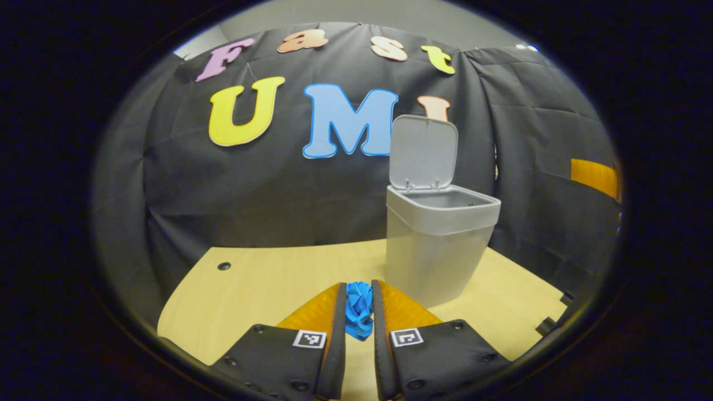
The distance between the lens and point (430,193) is 50.6 cm.
The Euclidean distance from point (326,222) to point (282,240) measures 23.3 cm.
The camera is separated from point (449,270) by 34.3 cm.
In camera coordinates, point (462,304) has a depth of 38.4 cm.
The depth of point (326,222) is 79.0 cm.
Of the two, point (443,295) and point (282,240), the farther is point (282,240).
